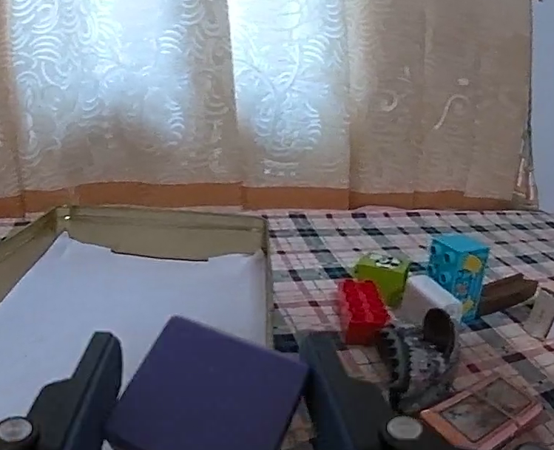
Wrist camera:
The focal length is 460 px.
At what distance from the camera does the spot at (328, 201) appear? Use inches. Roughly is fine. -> 24 in
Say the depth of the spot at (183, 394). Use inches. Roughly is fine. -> 4 in
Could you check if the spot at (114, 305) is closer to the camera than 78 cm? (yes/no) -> Yes
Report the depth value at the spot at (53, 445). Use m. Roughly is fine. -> 0.07 m
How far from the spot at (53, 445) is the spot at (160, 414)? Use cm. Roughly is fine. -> 3 cm
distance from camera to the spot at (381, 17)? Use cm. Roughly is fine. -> 54 cm
